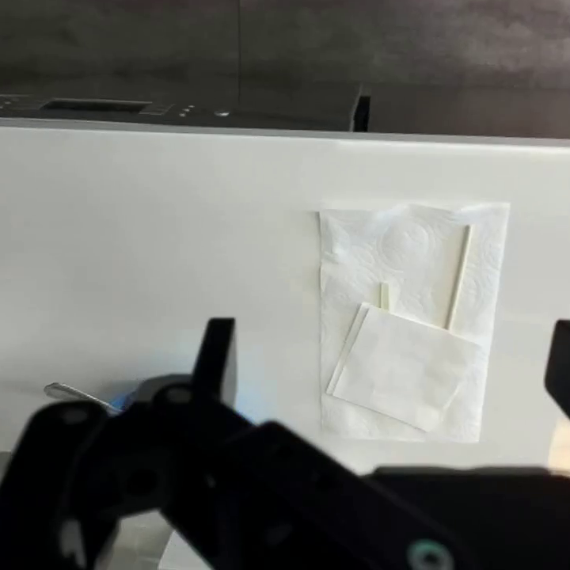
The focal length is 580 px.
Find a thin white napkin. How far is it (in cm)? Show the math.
Pixel: (408, 362)
Edge pixels: (345, 346), (457, 388)
Apparent size = √((457 - 345)² + (388 - 346)²) = 120 px
Actual size ≈ 12.8 cm
Depth = focal length · actual size / apparent size = 580 · 12.8 / 120 = 61.9 cm
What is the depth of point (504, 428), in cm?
64.1
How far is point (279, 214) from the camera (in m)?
0.586
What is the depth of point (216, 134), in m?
0.568
